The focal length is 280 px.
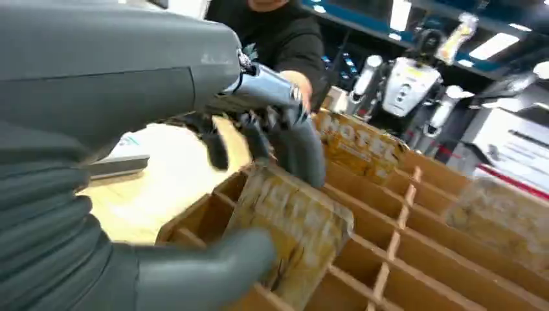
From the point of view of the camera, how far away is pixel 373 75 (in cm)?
201.9

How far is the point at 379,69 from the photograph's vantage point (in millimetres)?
2009

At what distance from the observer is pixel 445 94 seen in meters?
1.83

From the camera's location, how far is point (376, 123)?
208.2cm

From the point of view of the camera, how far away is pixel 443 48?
1.74 m

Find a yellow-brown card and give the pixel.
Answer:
(291, 223)

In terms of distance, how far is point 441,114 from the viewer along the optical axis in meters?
1.85
